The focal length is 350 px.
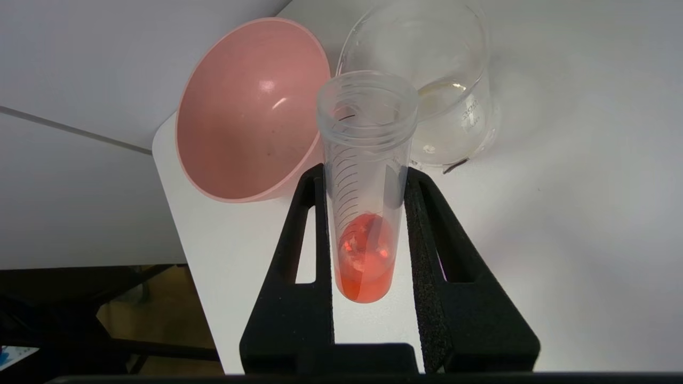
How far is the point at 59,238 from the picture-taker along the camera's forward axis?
1.820 feet

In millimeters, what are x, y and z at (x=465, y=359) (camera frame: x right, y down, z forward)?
(24, 32, 64)

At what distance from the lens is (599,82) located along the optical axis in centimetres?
23.5

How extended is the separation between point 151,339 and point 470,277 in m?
1.663

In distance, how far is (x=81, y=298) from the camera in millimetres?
780

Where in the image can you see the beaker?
(438, 85)

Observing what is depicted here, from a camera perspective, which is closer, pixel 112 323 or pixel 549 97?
pixel 549 97

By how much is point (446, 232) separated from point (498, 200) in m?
0.179

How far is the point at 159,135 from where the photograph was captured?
0.420 m

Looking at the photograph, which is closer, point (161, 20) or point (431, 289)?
point (431, 289)

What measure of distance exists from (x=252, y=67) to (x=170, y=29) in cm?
9.4

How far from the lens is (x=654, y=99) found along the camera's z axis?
22.0 cm

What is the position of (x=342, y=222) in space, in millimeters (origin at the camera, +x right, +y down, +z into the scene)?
(2, 12, 126)

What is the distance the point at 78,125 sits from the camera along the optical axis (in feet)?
1.189

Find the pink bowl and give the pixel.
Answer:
(248, 109)

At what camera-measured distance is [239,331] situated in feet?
1.084

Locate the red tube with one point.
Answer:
(366, 182)

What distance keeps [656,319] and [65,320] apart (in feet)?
3.425

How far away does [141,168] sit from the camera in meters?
0.474
